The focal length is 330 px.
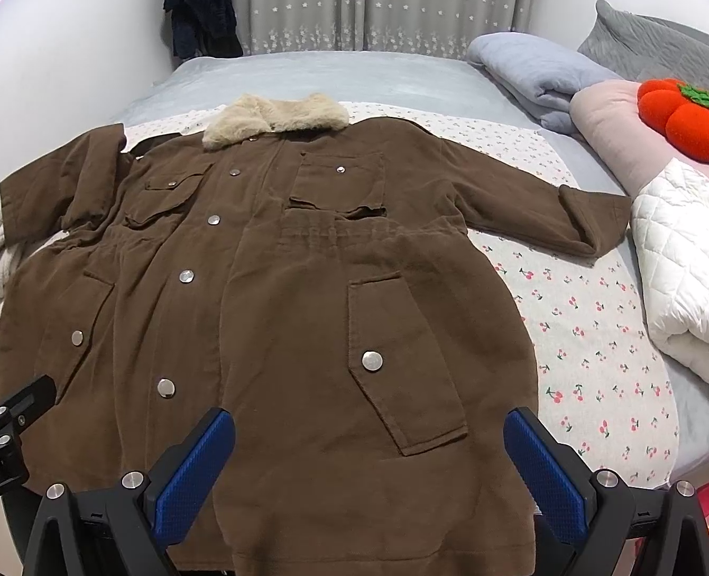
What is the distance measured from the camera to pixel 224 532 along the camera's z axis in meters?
0.15

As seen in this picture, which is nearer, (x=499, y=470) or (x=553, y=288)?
(x=499, y=470)

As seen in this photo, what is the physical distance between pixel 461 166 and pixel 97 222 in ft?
1.81

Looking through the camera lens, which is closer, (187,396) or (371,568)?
(371,568)

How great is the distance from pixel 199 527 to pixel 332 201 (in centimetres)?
34.9

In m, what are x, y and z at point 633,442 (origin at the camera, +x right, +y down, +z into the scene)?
(0.278, 0.148, 0.207)

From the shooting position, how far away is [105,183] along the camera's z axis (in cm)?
40.4

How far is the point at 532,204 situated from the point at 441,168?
0.474ft

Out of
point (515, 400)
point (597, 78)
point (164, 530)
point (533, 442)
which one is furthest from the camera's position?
point (597, 78)

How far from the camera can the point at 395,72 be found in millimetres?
950

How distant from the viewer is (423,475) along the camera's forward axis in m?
0.19

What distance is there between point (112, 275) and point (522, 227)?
510 millimetres

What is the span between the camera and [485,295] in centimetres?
25.6

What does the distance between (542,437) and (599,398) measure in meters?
0.26

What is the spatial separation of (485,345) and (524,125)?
0.74m

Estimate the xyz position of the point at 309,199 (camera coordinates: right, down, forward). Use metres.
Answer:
(-0.055, -0.106, 0.378)

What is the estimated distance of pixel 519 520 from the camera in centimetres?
15.4

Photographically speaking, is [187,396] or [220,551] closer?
[220,551]

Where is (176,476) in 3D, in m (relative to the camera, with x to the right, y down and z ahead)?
(-0.048, 0.048, 0.066)

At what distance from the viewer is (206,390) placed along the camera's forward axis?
8.79 inches

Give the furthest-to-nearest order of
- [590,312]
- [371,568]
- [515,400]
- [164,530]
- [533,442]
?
[590,312], [515,400], [371,568], [533,442], [164,530]

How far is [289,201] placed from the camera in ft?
1.24

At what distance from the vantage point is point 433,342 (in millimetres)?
244
